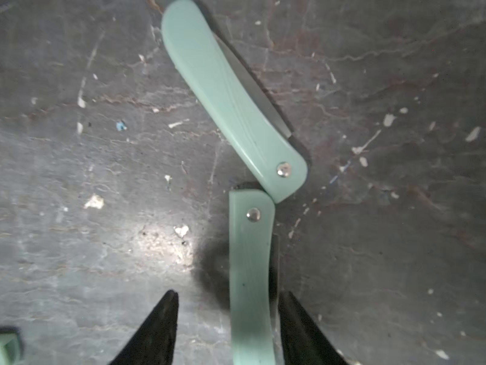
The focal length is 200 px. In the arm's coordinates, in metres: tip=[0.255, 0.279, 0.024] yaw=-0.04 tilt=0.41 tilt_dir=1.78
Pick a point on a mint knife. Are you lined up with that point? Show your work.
Mint knife: at (250, 285)
Going straight down, the gripper lands at: (234, 289)
Error right in the picture ≈ 0.008 m
Error up in the picture ≈ 0.002 m
Picture right, in the arm's axes = (cos(yaw), sin(yaw)) = (cos(-0.04), sin(-0.04)) = (0.999, -0.040)
Picture up, in the arm's axes = (-sin(yaw), cos(yaw)) = (0.040, 0.999)
Move = error right × picture right + error up × picture up = 0.008 × (0.999, -0.040) + 0.002 × (0.040, 0.999) = (0.008, 0.002) m
New position = tip + move = (0.255, 0.279) + (0.008, 0.002) = (0.263, 0.281) m
Length of the move = √(0.008² + 0.002²) = 0.008 m
Lined up (within 0.02 m)? 0.008 < 0.02, so yes
